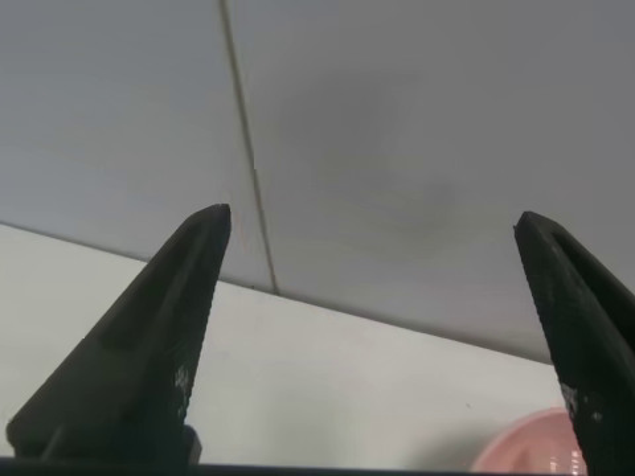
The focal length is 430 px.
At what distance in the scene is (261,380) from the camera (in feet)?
0.976

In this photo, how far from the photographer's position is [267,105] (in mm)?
213

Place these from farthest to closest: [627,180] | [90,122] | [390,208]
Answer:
[90,122] > [390,208] > [627,180]

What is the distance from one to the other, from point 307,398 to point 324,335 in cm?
4.8

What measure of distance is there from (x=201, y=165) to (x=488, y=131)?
163mm

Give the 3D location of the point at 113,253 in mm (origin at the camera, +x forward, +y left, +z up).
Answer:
(379, 177, -13)

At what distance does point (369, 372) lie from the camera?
296mm

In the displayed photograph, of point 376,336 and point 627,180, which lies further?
point 376,336

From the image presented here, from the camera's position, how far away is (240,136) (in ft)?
0.767

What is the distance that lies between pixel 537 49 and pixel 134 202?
268mm

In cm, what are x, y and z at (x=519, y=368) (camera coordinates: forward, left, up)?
(29.0, -14.0, -9.0)

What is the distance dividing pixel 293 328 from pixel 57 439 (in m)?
0.263

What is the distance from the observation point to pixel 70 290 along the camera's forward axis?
1.161 ft

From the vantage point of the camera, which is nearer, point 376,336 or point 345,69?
point 345,69

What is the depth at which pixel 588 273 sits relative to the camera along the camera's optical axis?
0.316 feet

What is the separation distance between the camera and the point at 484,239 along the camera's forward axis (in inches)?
9.26

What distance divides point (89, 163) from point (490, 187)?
0.834 ft

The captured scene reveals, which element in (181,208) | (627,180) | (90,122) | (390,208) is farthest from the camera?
(181,208)

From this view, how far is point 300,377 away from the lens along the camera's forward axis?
297mm

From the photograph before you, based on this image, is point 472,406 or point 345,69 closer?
point 345,69

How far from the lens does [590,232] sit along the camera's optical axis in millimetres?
209

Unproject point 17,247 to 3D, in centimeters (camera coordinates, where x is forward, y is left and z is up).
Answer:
(38.7, 26.4, -0.9)

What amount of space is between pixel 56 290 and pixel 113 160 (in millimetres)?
141
